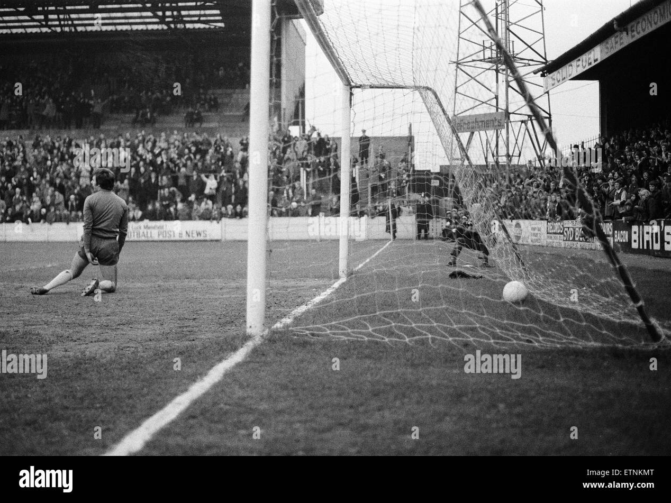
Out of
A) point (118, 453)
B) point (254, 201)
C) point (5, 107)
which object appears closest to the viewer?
point (118, 453)

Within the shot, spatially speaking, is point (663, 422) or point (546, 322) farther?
point (546, 322)

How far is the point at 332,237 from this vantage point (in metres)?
24.9

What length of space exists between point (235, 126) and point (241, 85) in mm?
3080

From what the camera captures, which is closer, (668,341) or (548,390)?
(548,390)

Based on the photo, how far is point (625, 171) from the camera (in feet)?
56.8

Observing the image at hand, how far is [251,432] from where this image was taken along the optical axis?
9.45 feet

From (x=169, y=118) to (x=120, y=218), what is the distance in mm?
29190

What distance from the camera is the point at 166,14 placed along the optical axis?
33.1m

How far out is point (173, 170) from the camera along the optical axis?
28.8 m

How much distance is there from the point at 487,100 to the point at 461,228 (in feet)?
10.1

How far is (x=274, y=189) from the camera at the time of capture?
7263 mm

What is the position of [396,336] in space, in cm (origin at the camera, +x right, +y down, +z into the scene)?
(51, 71, 502)

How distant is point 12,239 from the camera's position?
28.1m

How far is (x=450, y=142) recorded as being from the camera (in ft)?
31.6

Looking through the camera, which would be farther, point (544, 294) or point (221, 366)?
point (544, 294)

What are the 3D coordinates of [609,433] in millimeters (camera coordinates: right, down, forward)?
(1291, 859, 2818)

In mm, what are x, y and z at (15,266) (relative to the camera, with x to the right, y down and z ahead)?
(-7487, 359, 13990)

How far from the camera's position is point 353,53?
856cm

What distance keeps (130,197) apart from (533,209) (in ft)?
70.8

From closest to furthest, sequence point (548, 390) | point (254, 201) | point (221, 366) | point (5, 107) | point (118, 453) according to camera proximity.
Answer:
1. point (118, 453)
2. point (548, 390)
3. point (221, 366)
4. point (254, 201)
5. point (5, 107)

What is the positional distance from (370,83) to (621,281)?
6431mm
